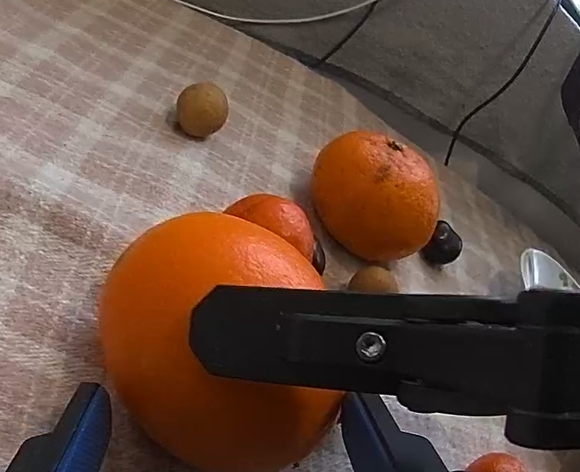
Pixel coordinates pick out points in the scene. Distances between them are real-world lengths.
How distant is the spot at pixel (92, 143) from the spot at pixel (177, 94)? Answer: 7.8 cm.
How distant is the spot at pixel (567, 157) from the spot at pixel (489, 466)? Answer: 40.7 cm.
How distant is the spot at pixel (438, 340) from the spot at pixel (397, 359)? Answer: 0.8 cm.
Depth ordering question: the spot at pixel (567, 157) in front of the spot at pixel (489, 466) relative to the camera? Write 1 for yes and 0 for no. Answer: 0
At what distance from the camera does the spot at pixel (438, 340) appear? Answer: 7.1 cm.
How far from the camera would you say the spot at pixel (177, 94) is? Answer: 25.8 cm.
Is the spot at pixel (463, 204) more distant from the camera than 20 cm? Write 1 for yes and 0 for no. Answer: 1
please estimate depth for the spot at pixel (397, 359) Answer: 7.6 cm.
